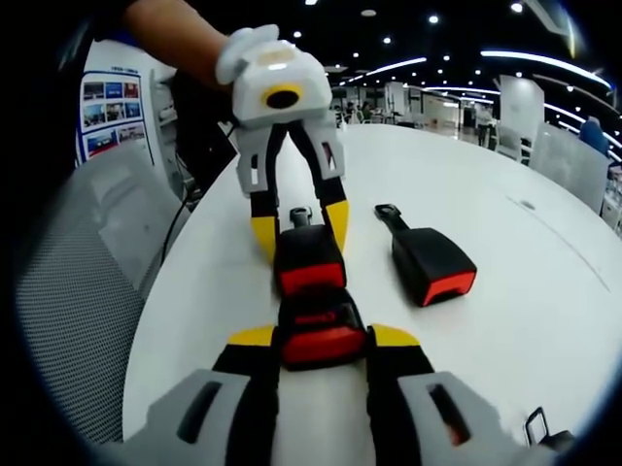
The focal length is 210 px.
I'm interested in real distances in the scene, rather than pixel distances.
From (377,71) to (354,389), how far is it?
7.08 metres

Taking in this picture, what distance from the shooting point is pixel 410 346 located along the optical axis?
78mm

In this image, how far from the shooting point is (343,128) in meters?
1.09

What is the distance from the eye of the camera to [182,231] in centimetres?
26.7

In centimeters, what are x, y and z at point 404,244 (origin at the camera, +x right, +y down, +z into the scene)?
(6.9, 0.5, 15.3)

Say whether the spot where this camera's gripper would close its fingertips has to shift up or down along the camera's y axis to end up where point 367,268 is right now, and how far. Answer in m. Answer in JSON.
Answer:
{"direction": "up", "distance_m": 0.036}

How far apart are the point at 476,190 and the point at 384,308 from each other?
32.5 cm

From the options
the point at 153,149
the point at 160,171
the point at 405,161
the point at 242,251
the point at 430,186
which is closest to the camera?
the point at 242,251

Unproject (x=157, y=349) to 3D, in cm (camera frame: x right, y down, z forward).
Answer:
(-13.2, 9.1, 11.1)

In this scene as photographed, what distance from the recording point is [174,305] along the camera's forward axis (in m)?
0.15

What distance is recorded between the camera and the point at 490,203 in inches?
9.86

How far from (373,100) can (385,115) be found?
69.1 centimetres

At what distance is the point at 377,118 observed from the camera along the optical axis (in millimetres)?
4997

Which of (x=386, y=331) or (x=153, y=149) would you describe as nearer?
(x=386, y=331)

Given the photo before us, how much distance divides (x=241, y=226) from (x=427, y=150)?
23.65 inches

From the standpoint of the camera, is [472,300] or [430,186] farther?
[430,186]

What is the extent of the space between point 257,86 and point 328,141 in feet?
0.28

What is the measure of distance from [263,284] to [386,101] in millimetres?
6767

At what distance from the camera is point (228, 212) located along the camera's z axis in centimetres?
30.1

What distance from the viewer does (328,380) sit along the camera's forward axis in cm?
9.9

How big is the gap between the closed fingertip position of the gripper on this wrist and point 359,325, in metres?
0.03

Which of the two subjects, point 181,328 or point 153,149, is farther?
point 153,149

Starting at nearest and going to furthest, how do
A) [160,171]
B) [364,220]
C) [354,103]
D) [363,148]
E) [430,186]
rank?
[364,220] → [430,186] → [363,148] → [160,171] → [354,103]

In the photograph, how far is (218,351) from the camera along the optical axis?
116mm

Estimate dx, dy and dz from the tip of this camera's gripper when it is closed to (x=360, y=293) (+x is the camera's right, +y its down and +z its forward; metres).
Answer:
(0.028, -0.019, 0.026)

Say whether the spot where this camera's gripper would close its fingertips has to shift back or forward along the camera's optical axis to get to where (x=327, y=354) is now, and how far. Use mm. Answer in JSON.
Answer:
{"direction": "back", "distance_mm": 25}

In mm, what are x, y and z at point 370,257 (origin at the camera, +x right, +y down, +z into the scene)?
(48, 18, 183)
